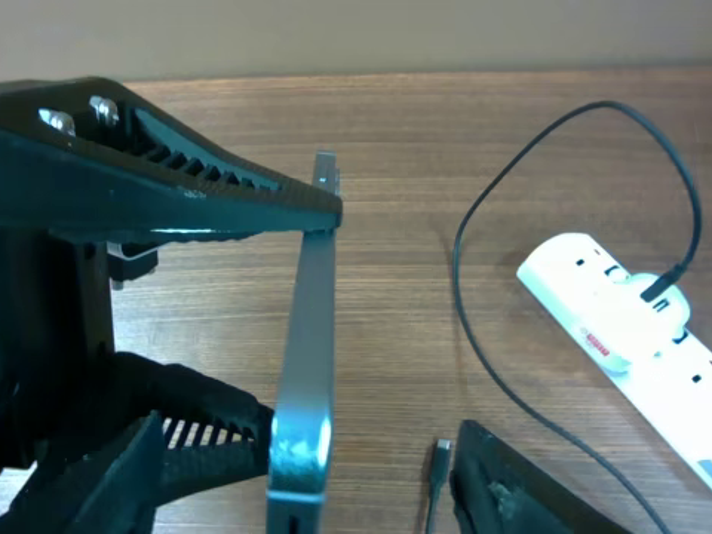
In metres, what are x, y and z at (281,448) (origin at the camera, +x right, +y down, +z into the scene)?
(-0.010, 0.024, 0.062)

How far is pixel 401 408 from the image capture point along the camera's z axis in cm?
36.3

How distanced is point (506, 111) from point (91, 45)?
43.9 centimetres

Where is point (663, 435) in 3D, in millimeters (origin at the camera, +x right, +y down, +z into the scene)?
(215, 118, 358)

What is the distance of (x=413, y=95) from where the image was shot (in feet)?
1.685

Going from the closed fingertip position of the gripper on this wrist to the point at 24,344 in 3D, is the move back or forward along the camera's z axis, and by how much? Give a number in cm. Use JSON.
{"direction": "forward", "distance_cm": 2.3}

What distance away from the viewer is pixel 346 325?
393 mm

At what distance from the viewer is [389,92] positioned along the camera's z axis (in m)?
0.515

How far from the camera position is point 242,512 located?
0.325m

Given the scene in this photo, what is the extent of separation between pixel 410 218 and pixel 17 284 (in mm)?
360

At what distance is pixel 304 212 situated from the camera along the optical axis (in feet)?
0.366

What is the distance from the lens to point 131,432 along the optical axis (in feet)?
0.261

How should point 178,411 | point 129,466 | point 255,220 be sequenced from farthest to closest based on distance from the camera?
point 178,411, point 255,220, point 129,466

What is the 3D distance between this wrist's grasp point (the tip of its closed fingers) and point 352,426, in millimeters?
274

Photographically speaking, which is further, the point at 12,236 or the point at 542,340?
the point at 542,340

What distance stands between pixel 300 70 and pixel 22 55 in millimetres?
302

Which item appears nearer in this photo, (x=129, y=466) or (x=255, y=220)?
(x=129, y=466)

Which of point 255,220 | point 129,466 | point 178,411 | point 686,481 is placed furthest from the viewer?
point 686,481

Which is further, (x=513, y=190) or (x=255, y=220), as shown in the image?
(x=513, y=190)

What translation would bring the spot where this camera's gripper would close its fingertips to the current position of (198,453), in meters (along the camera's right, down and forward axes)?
(-0.036, 0.020, 0.042)

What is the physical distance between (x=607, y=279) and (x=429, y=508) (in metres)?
0.215

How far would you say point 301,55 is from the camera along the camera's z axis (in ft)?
1.675

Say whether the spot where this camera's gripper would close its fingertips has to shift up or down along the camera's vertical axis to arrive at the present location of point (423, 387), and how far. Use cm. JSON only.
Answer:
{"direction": "down", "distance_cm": 5.7}

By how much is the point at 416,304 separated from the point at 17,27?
48.5cm

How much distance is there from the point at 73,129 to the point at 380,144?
0.396 m

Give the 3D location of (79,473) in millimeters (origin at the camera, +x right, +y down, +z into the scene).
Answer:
(-40, 30, 65)

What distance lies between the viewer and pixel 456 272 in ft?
1.368
